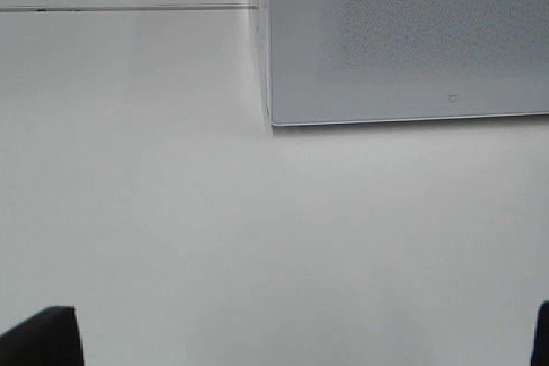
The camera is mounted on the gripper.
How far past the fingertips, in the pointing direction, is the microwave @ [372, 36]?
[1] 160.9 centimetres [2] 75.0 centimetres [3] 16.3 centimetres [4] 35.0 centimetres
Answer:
[4] 35.0 centimetres
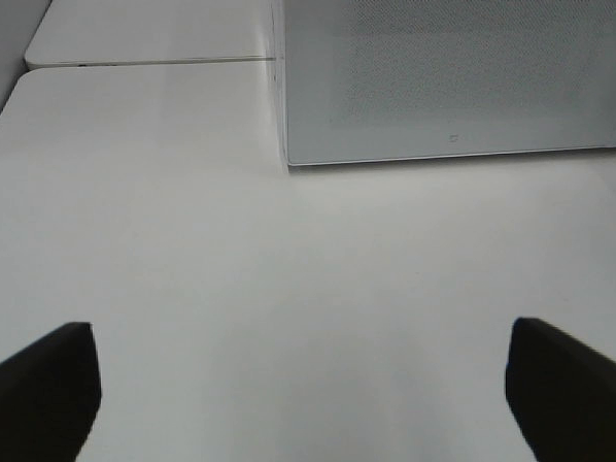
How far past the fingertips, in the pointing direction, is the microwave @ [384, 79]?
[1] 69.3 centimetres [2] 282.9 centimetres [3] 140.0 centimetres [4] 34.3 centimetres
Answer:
[4] 34.3 centimetres
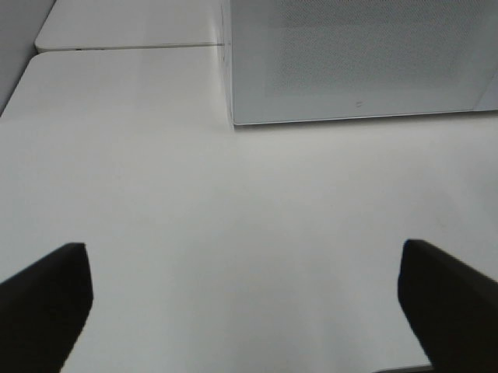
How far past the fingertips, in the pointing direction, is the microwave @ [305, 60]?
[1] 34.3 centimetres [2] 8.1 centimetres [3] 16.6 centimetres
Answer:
[1] 34.3 centimetres
